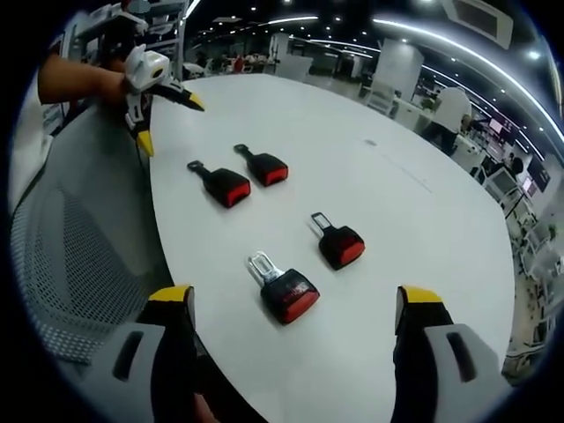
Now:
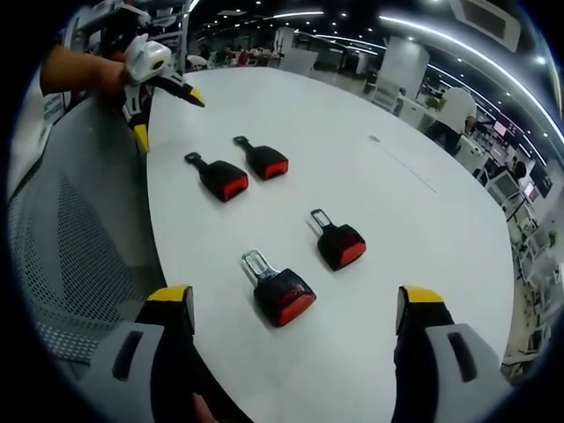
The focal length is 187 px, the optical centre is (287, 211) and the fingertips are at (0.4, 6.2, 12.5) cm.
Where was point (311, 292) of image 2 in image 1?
[315, 289]
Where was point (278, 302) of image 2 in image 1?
[284, 300]
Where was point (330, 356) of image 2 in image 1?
[334, 351]
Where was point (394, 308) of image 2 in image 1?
[394, 308]
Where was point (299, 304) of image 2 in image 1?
[304, 302]
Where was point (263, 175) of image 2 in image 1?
[265, 182]
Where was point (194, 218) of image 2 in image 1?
[199, 224]
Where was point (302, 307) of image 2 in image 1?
[307, 304]
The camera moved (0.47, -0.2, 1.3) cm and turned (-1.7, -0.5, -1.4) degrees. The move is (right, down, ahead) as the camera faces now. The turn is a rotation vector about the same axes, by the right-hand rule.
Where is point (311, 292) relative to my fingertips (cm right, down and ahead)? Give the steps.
Same point in image 1: (315, 289)
Lens distortion: small
Corrected for the turn = (315, 289) rotated by (1.7, 0.5, 1.4) degrees = (315, 283)
Shift in y = 283 − 292 = -9 px, too small to triangulate
Estimated depth ≈ 18.2 cm
Right of the camera ≈ 2.5 cm
Down from the camera ≈ 8.5 cm
From the fingertips = (right, down, depth) − fingertips = (2.5, 8.5, 18.2) − (0.4, 6.2, 12.5) = (2.1, 2.3, 5.7) cm
Would closing now pinch that exact spot? no
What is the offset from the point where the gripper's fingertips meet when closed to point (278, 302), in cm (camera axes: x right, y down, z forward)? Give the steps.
Same point in image 1: (284, 300)
Lens distortion: small
Corrected for the turn = (284, 300) rotated by (1.7, 0.5, 1.4) degrees = (284, 293)
Shift in y = 293 − 302 = -9 px, too small to triangulate
Estimated depth ≈ 16.5 cm
Right of the camera ≈ -0.9 cm
Down from the camera ≈ 8.8 cm
From the fingertips = (right, down, depth) − fingertips = (-0.9, 8.8, 16.5) − (0.4, 6.2, 12.5) = (-1.3, 2.6, 4.0) cm
Would closing now pinch that exact spot? no
